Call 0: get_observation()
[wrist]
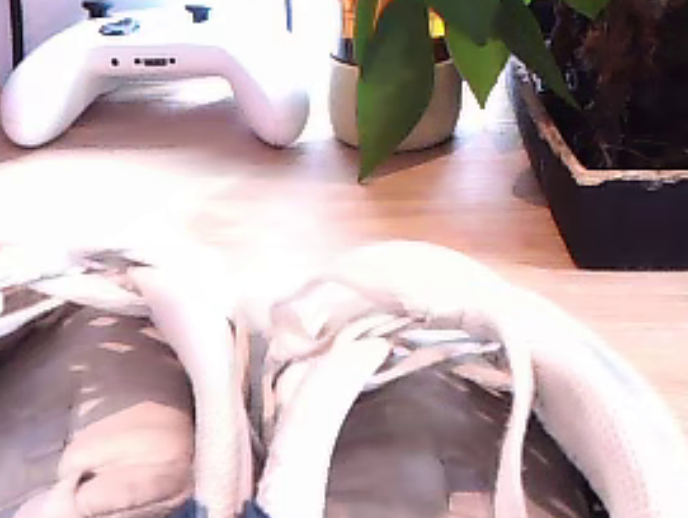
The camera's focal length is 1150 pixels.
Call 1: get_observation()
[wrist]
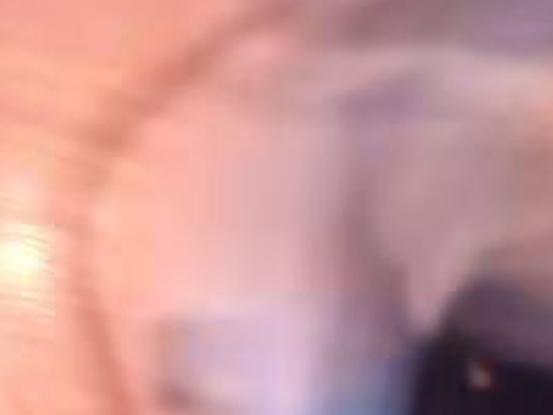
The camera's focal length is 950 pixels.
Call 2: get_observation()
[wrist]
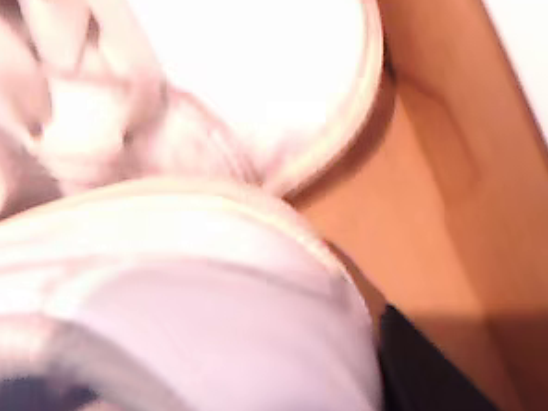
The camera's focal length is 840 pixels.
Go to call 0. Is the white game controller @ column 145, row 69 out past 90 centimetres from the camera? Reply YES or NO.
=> NO.
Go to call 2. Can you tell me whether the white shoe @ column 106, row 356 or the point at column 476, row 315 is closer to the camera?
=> The white shoe @ column 106, row 356.
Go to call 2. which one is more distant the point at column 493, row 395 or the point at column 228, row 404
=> The point at column 493, row 395.
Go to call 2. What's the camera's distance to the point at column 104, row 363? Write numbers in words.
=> Eight centimetres.
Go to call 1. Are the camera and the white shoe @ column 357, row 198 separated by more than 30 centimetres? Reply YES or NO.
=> NO.
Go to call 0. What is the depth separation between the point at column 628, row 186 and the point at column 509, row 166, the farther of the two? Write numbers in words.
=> Eleven centimetres.
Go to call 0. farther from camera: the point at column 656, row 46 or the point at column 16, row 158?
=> The point at column 16, row 158.
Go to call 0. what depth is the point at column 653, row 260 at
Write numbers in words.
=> Forty-five centimetres.
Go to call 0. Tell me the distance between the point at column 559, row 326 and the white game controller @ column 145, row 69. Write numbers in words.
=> Thirty-eight centimetres.
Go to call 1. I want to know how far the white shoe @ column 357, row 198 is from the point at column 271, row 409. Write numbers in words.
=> Four centimetres.
